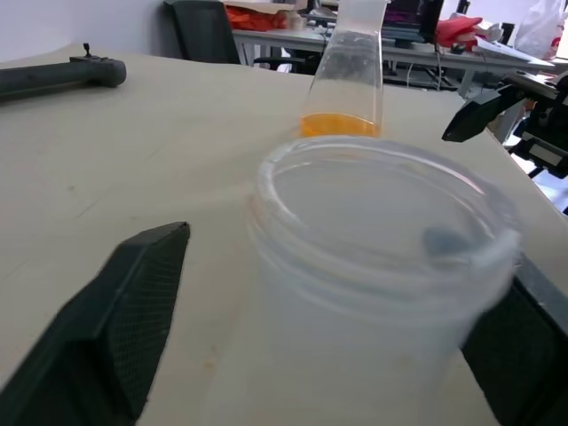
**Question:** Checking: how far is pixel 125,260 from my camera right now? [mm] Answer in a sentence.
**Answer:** Seen from the camera, pixel 125,260 lies at a depth of 69 millimetres.

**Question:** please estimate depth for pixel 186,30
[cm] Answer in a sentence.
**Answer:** In camera coordinates, pixel 186,30 has a depth of 99.7 centimetres.

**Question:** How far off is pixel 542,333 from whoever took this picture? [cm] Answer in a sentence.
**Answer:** The depth of pixel 542,333 is 6.1 centimetres.

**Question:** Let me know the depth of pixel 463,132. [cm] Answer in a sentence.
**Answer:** From the viewpoint of this photo, pixel 463,132 is 27.4 centimetres away.

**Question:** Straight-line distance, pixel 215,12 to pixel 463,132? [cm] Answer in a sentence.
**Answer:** A string stretched from pixel 215,12 to pixel 463,132 would measure 106.5 centimetres.

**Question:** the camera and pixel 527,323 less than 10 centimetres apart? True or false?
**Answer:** true

